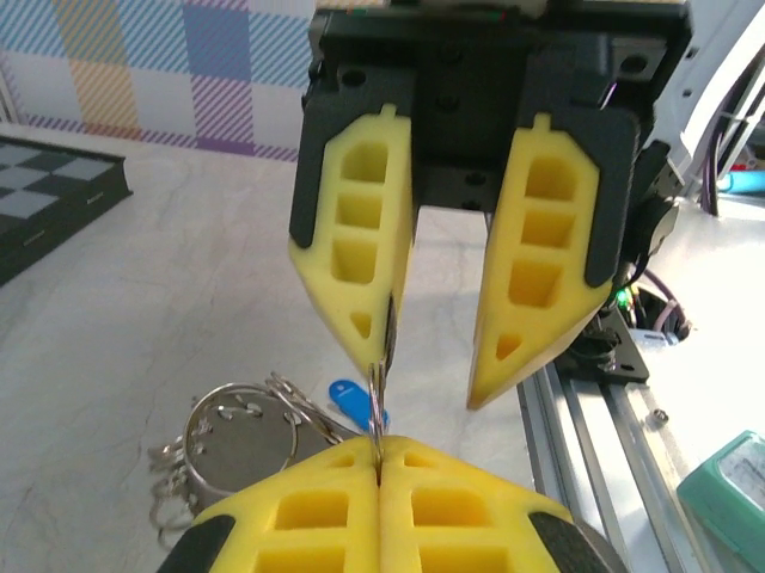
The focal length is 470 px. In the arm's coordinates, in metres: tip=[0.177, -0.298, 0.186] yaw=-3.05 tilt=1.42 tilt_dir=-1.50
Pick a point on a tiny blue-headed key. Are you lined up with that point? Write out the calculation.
Tiny blue-headed key: pixel (352, 399)
Going straight down, the gripper lands: below the picture
Gap right in the picture ≈ -0.002 m
Gap up in the picture ≈ 0.161 m
Picture right, in the arm's axes = (cos(yaw), sin(yaw)) = (cos(-3.05), sin(-3.05)) = (-0.996, -0.091)
Picture up, in the arm's axes = (-sin(yaw), cos(yaw)) = (0.091, -0.996)
Move = gap right * picture right + gap up * picture up = -0.002 * (-0.996, -0.091) + 0.161 * (0.091, -0.996) = (0.017, -0.160) m
Target = tip + move = (0.177, -0.298) + (0.017, -0.160) = (0.194, -0.458) m
Length of the move = sqrt(0.017^2 + (-0.160)^2) = 0.161 m
Lined up (within 0.02 m)? 0.161 >= 0.02, so no
